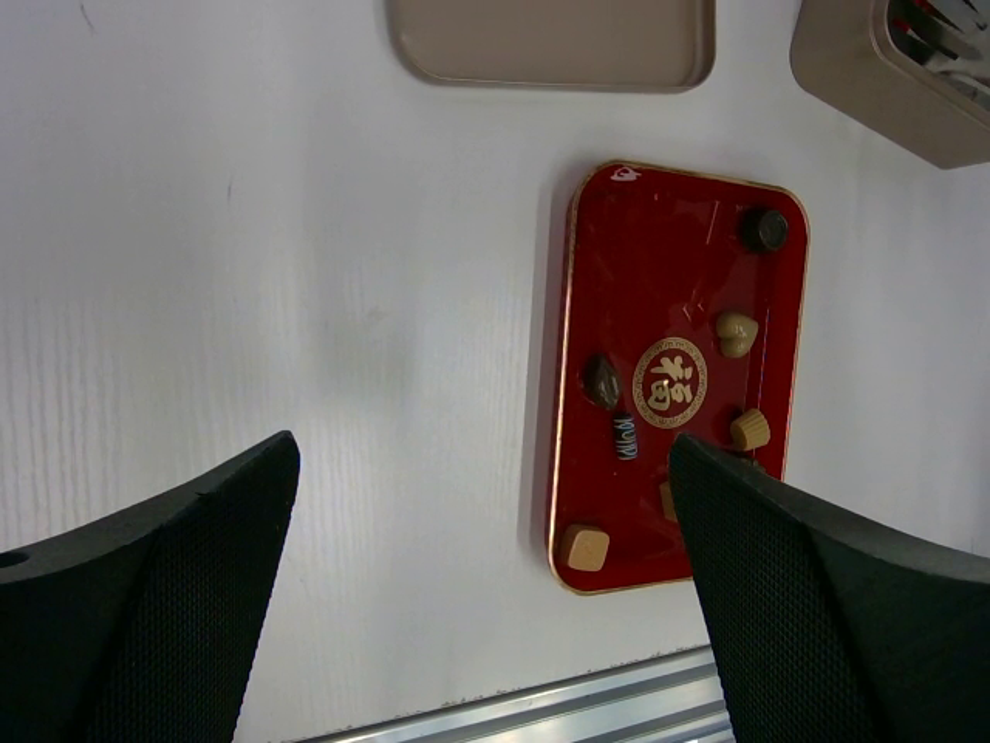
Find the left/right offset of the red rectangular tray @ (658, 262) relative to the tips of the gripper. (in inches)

Right 3.9 inches.

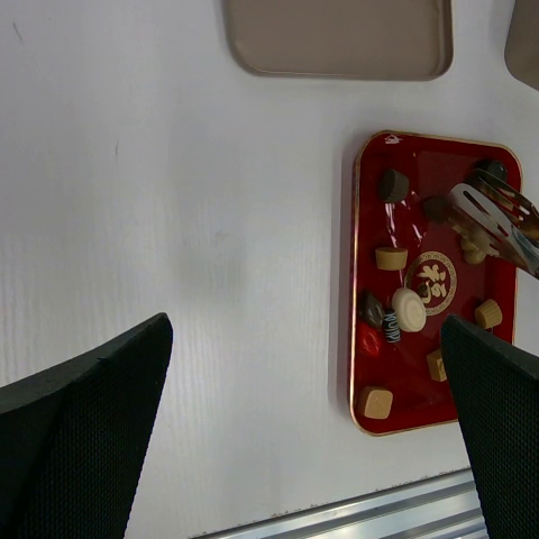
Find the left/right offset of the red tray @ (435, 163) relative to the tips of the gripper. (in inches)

Right 4.2 inches.

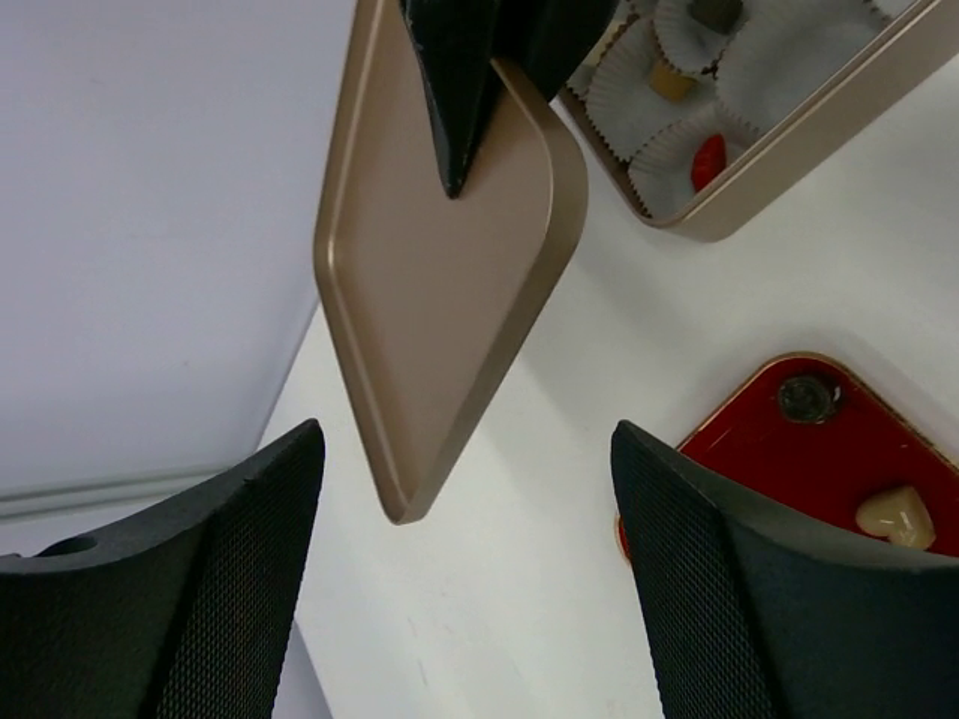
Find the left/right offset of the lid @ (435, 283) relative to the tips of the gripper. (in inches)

Left 0.5 inches.

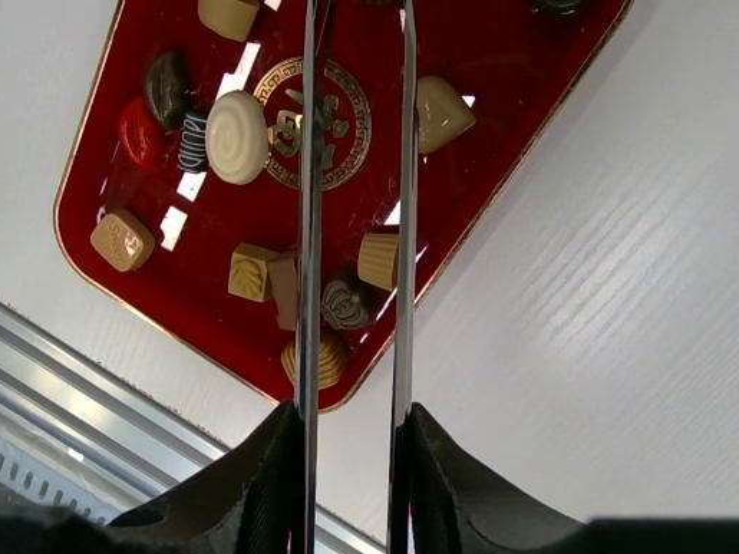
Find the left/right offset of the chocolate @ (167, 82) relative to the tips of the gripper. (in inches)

Left 3.2 inches.

